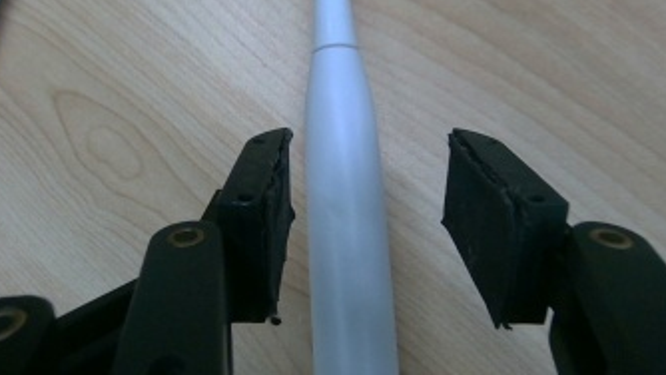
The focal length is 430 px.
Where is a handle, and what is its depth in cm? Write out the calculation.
Pixel: (341, 196)
Edges: (310, 213), (384, 209)
Size in the image = sqrt((384 - 310)^2 + (213 - 209)^2) = 74 px
Real size ≈ 2.3 cm
Distance from the camera = focal length * real size / size in the image = 430 * 2.3 / 74 = 13.4 cm
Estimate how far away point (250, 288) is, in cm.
7.7
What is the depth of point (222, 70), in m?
0.158
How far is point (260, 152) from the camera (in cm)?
9.2
